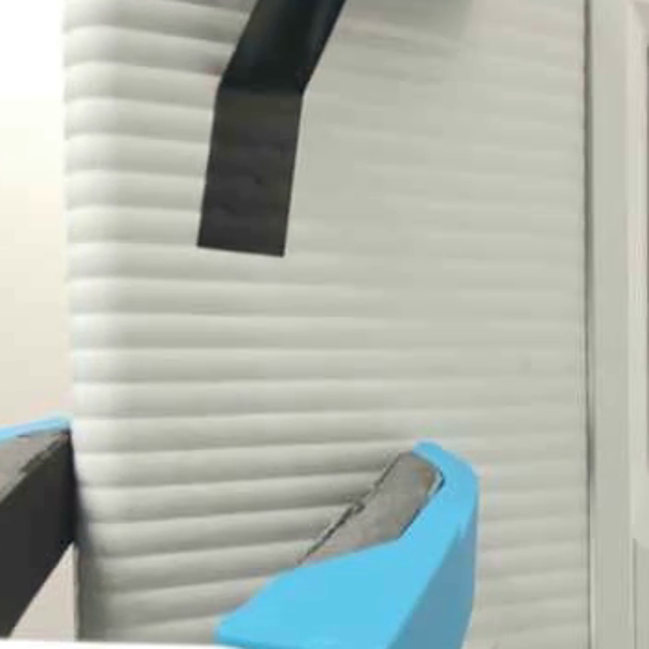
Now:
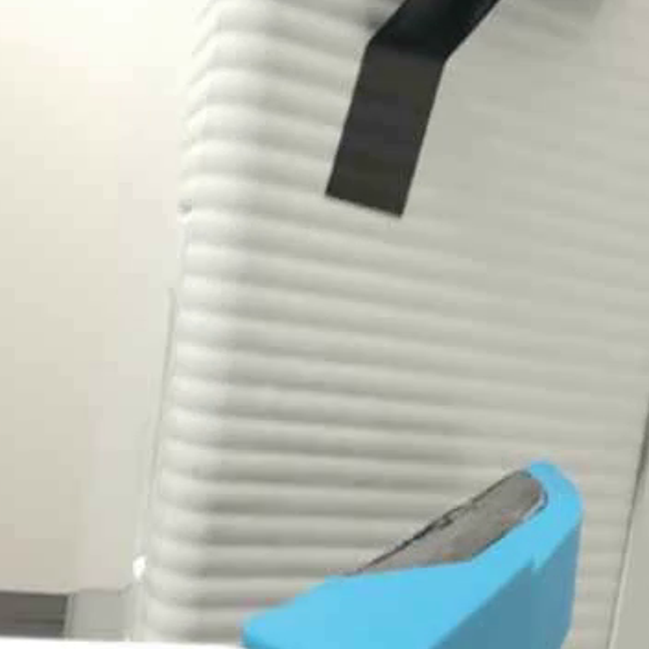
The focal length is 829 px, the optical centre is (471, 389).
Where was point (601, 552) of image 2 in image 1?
[565, 567]
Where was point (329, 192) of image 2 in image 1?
[201, 243]
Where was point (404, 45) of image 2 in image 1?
[253, 85]
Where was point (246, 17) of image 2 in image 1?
[90, 83]
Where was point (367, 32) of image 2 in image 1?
[214, 78]
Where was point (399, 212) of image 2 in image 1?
[280, 251]
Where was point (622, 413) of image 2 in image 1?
[558, 420]
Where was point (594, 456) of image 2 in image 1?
[536, 468]
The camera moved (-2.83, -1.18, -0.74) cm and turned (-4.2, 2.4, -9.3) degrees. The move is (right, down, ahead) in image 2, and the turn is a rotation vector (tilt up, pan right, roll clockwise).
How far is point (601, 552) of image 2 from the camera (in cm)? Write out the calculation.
Same point in image 1: (565, 567)
Lens distortion: small
Corrected for the turn = (565, 567) rotated by (4.2, -2.4, 9.3) degrees = (505, 514)
Parallax in x = 505 - 601 = -96 px
Pixels from centre = 505 - 471 = 34 px
Depth = (focal length * move right - pixels from centre * move ahead) / parallax = (829 * (-2.83) - 34 * (-0.74)) / (-96) = (-2346.07 - (-25.16)) / (-96) = -2320.91 / (-96) = 24.2 cm
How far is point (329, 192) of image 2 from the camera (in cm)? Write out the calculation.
Same point in image 1: (201, 243)
Lens distortion: small
Corrected for the turn = (201, 243) rotated by (4.2, -2.4, 9.3) degrees = (190, 131)
Parallax in x = 190 - 329 = -139 px
Pixels from centre = 190 - 471 = -281 px
Depth = (focal length * move right - pixels from centre * move ahead) / parallax = (829 * (-2.83) - (-281) * (-0.74)) / (-139) = (-2346.07 - 207.94) / (-139) = -2554.01 / (-139) = 18.4 cm
